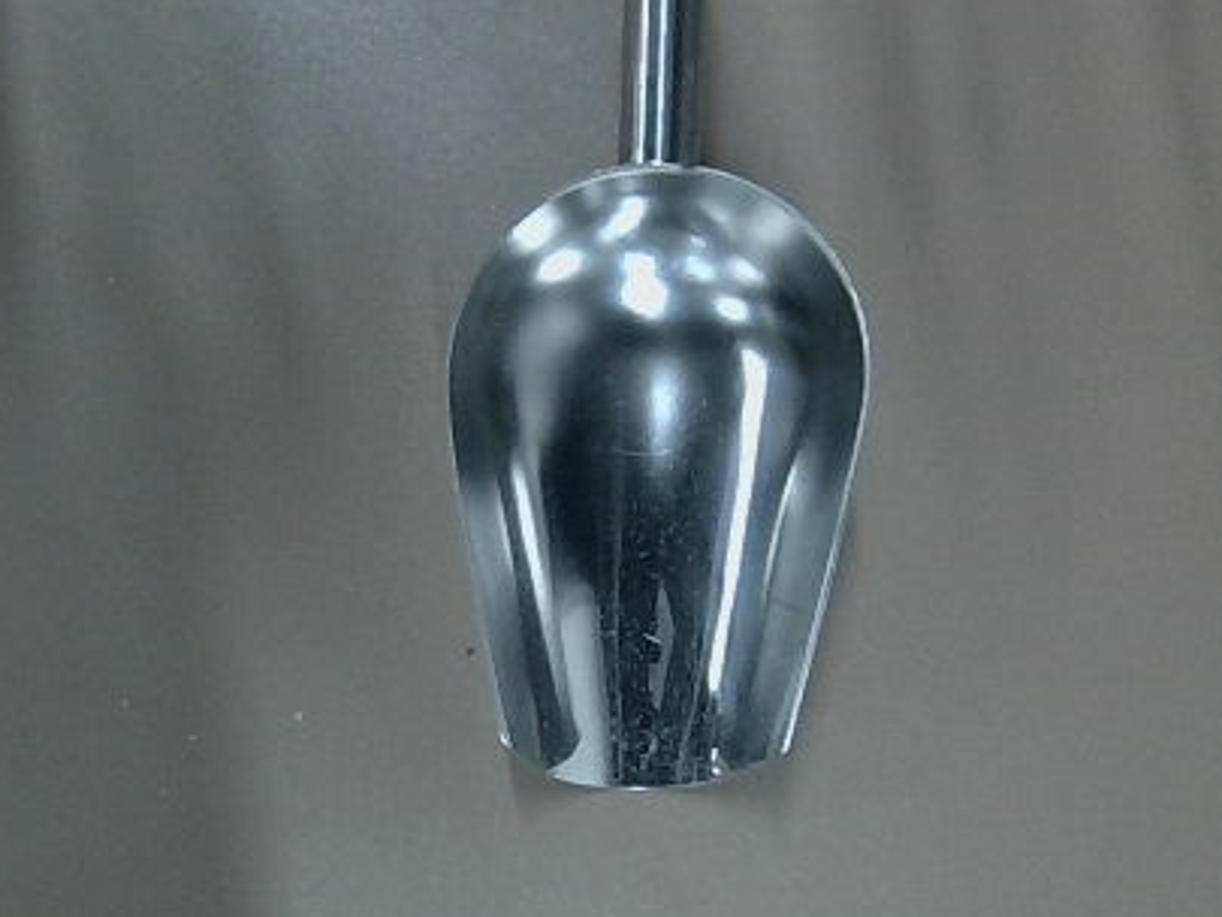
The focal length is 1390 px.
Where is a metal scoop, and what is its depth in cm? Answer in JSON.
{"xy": [659, 330], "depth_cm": 32.2}
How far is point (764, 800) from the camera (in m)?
0.353
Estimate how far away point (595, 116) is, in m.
0.357
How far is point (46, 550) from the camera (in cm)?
34.8
